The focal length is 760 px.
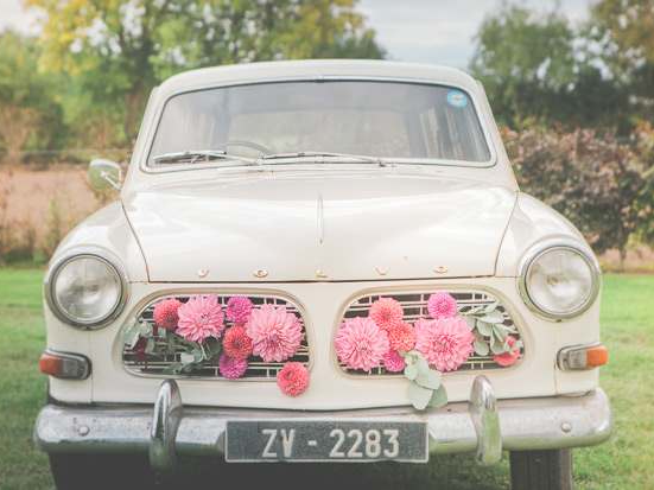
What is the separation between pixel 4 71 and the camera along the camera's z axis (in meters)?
35.6

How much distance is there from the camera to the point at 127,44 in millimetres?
26608

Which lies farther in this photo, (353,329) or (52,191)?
(52,191)

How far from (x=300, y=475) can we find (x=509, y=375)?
137 centimetres

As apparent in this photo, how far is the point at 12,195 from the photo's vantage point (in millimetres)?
10953

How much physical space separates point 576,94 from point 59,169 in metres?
27.6

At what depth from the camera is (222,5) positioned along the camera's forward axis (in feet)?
70.5

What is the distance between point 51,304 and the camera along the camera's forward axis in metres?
2.51

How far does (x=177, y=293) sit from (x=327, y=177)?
0.93m

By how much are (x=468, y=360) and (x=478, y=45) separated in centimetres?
3897

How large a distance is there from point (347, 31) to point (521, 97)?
54.9 ft

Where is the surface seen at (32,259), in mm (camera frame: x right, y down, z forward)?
(-4194, 203, 10869)

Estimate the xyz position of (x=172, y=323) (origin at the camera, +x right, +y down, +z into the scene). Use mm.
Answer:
(-494, 251, 2446)

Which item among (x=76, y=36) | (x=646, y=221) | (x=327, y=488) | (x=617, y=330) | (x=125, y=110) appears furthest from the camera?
(x=125, y=110)

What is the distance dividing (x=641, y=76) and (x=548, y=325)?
33819mm

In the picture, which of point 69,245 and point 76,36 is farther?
point 76,36

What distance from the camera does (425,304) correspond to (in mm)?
2498

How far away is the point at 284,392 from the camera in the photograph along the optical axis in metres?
2.42

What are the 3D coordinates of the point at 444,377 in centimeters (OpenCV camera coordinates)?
(38, 43, 248)

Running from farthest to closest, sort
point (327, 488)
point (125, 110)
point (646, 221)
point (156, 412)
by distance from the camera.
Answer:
1. point (125, 110)
2. point (646, 221)
3. point (327, 488)
4. point (156, 412)

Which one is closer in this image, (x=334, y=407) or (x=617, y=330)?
(x=334, y=407)

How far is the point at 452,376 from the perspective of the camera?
2479mm

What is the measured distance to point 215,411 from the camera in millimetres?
2441
